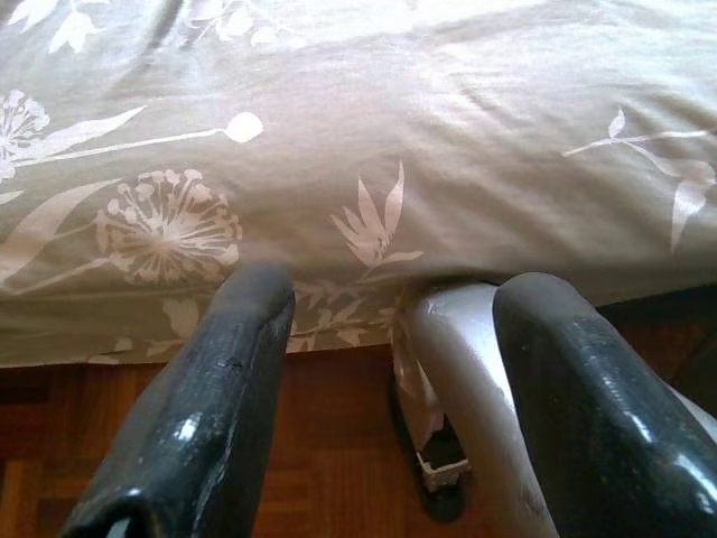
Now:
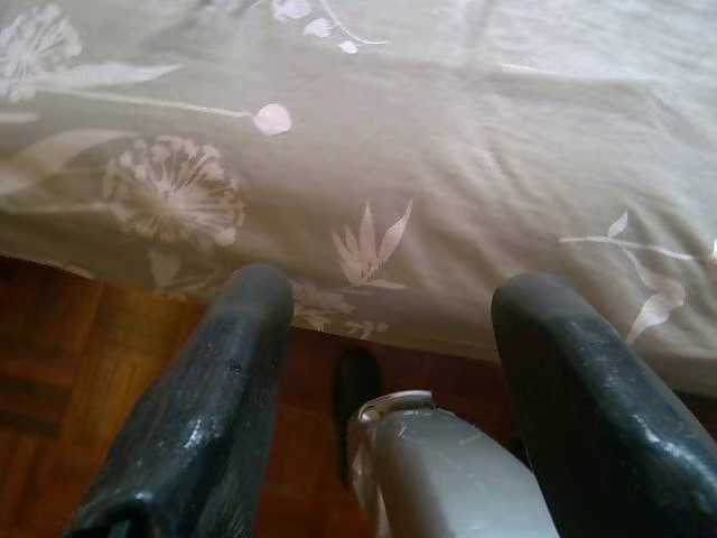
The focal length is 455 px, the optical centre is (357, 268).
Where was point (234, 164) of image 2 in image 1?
[218, 179]
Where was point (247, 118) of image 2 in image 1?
[219, 133]
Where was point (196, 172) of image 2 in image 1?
[184, 198]
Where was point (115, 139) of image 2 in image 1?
[99, 190]
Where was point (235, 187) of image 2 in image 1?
[225, 202]
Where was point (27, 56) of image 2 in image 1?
[2, 140]
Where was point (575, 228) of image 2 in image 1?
[574, 139]
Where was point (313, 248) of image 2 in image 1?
[318, 240]
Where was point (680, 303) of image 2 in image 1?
[712, 181]
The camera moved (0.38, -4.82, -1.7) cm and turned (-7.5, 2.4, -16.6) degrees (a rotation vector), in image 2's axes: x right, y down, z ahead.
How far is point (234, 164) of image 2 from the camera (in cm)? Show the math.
Same point in image 1: (218, 179)
Lens distortion: small
Without the rotation = (218, 179) rotated by (7.5, -2.4, 16.6) degrees = (233, 73)
Parallax in y = 73 - 164 = -91 px
Pixels from centre = 73 - 268 = -195 px
Depth = (focal length * move down - pixels from centre * move ahead) / parallax = (455 * (-4.82) - (-195) * (-1.7)) / (-91) = (-2193.1 - 331.5) / (-91) = -2524.6 / (-91) = 27.7 cm
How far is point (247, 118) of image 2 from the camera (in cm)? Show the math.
Same point in image 1: (219, 133)
Lens distortion: small
Without the rotation = (219, 133) rotated by (7.5, -2.4, 16.6) degrees = (246, 24)
Parallax in y = 24 - 118 = -94 px
Pixels from centre = 24 - 268 = -244 px
Depth = (focal length * move down - pixels from centre * move ahead) / parallax = (455 * (-4.82) - (-244) * (-1.7)) / (-94) = (-2193.1 - 414.8) / (-94) = -2607.9 / (-94) = 27.7 cm
